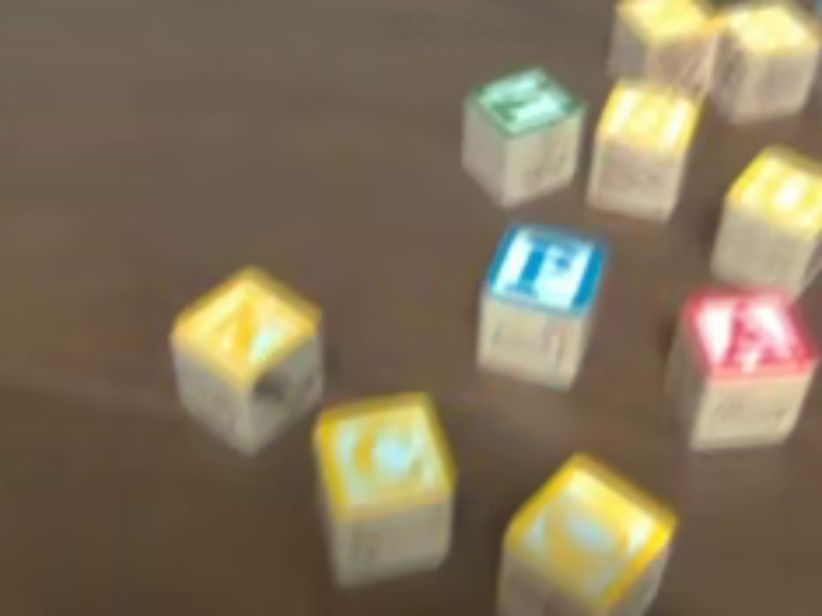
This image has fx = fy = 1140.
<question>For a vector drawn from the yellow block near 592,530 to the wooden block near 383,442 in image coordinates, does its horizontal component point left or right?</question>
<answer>left</answer>
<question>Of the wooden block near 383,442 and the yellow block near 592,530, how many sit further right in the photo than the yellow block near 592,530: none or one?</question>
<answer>none</answer>
